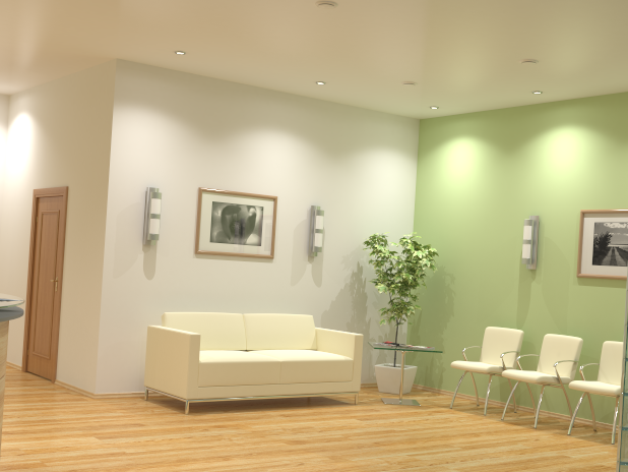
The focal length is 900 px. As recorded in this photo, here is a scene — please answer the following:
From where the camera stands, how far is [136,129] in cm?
906

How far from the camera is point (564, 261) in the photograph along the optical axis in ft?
31.0

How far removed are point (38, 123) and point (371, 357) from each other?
4.83m

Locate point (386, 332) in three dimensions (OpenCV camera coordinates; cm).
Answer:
(90, 118, 1108)

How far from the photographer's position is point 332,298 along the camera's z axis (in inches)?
416

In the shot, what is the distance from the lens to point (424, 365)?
1100cm

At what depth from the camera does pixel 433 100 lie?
1006 centimetres

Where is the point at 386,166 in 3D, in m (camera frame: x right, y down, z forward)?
(0.89, -0.85, 11.05)

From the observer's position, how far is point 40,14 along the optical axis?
7452mm

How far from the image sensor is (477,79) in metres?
8.88

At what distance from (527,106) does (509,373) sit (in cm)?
302

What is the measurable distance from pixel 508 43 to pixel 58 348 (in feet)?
18.4

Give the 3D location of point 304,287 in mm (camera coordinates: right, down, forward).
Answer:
(-110, 589, 10319)

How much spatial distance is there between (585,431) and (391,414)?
1.87 m

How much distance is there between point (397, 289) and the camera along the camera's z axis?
10530mm

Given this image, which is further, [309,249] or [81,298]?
[309,249]

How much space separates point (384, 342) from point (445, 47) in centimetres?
361

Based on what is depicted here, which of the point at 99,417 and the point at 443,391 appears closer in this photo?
the point at 99,417

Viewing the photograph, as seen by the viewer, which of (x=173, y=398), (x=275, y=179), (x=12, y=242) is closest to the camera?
(x=173, y=398)

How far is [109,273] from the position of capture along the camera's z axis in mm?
8891

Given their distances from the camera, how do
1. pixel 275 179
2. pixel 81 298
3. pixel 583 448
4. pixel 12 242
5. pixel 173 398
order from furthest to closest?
pixel 12 242, pixel 275 179, pixel 81 298, pixel 173 398, pixel 583 448

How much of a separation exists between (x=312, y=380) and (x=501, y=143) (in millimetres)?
3501

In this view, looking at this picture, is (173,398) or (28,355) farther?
(28,355)
